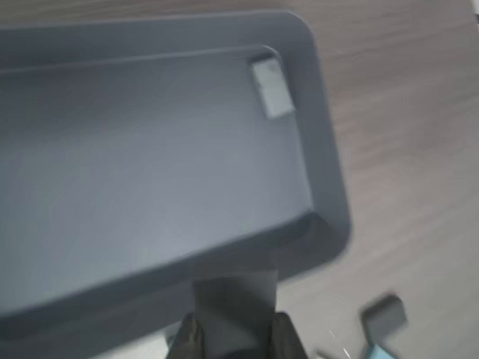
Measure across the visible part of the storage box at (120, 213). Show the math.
Real size ≈ 19.0 cm
Edges: (82, 23), (145, 334)
Size in the image = √((145 − 82)² + (334 − 23)²) = 317 px
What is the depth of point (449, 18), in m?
0.371
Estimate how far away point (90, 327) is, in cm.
20.0
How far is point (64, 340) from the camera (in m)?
0.191
